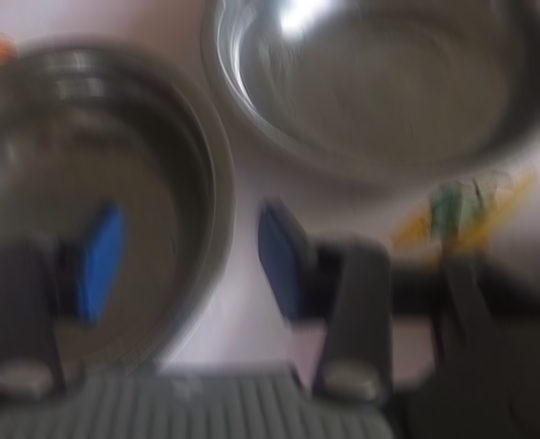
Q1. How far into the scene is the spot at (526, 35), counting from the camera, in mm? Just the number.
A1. 227

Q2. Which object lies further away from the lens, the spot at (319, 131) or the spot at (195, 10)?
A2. spot at (195, 10)

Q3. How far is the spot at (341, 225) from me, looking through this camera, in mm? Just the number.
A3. 228

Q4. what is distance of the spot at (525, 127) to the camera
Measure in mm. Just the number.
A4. 206

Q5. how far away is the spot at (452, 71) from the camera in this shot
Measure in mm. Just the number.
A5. 248

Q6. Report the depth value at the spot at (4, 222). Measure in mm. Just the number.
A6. 228

